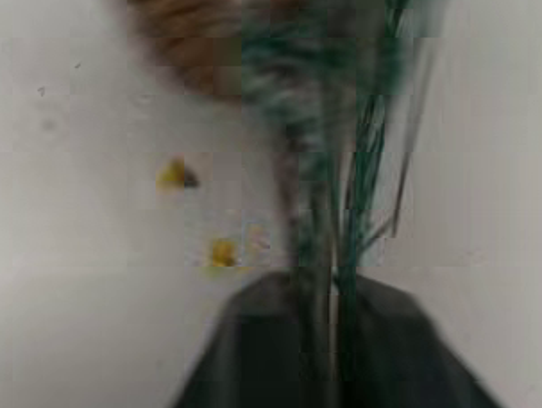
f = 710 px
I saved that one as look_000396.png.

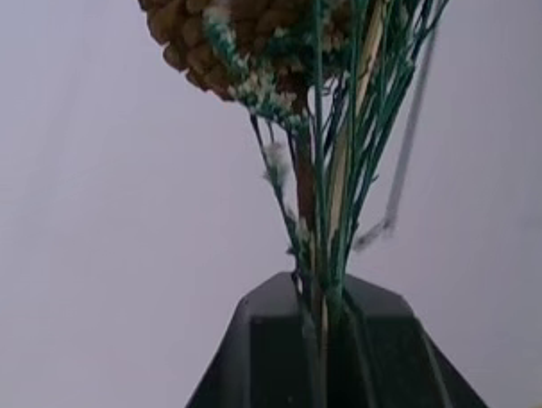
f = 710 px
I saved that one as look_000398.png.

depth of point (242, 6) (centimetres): 9.9
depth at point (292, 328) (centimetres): 7.5
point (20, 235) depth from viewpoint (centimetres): 63.9
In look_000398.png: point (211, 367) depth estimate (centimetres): 7.4
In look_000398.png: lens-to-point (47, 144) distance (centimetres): 64.0
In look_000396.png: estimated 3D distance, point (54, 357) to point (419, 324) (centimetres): 5.9
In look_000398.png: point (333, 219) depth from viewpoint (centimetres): 9.1
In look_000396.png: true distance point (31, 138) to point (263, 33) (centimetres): 5.0
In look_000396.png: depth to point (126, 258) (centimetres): 11.7
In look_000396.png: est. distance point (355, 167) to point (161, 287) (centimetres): 3.8
